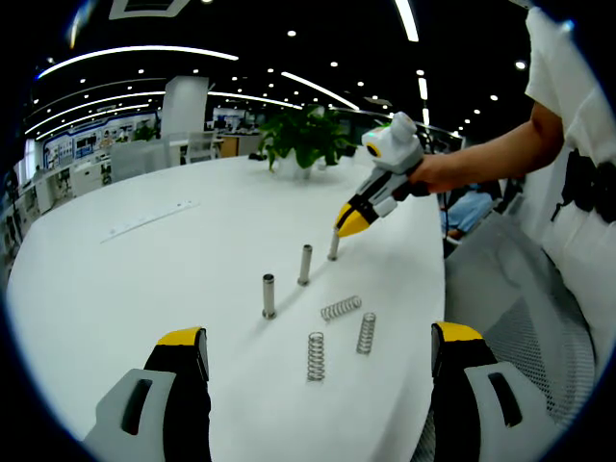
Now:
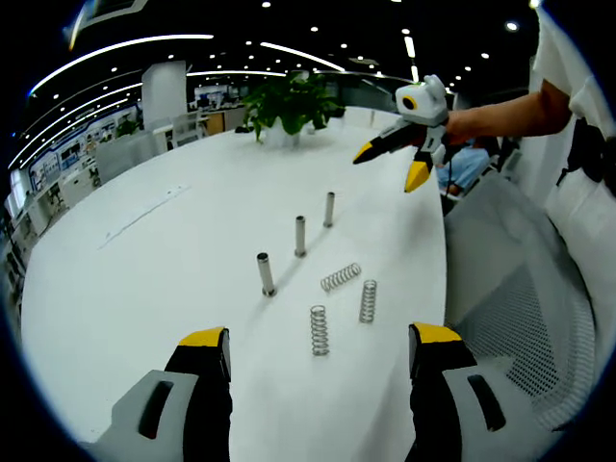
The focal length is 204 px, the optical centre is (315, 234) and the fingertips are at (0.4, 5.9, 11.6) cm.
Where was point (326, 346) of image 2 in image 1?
[322, 372]
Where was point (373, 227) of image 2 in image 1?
[376, 264]
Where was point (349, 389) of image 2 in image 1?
[343, 415]
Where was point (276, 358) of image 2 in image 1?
[270, 379]
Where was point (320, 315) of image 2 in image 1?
[317, 341]
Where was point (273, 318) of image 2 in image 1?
[271, 339]
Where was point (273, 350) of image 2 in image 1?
[268, 371]
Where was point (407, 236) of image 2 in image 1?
[408, 275]
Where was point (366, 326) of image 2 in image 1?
[362, 357]
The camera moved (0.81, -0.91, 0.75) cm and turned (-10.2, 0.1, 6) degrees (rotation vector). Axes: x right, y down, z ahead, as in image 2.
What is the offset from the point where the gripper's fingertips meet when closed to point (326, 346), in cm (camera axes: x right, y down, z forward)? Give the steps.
Match in image 1: (322, 372)
Lens distortion: too large to triangulate
Depth ≈ 18.0 cm
Right of the camera ≈ 1.1 cm
Down from the camera ≈ 11.1 cm
From the fingertips = (right, down, depth) - fingertips = (1.1, 11.1, 18.0) - (0.4, 5.9, 11.6) = (0.7, 5.2, 6.4) cm
Between the fingers? no
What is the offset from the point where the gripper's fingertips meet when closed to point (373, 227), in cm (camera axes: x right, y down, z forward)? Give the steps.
Match in image 1: (376, 264)
Lens distortion: small
Without the rotation = (376, 264) rotated by (10.2, -0.1, -6) degrees = (376, 221)
Shift in y = 221 - 227 = -6 px, too small to triangulate
Depth ≈ 34.2 cm
Right of the camera ≈ 10.0 cm
Down from the camera ≈ -1.2 cm
From the fingertips = (right, down, depth) - fingertips = (10.0, -1.2, 34.2) - (0.4, 5.9, 11.6) = (9.6, -7.1, 22.6) cm
Between the fingers? no
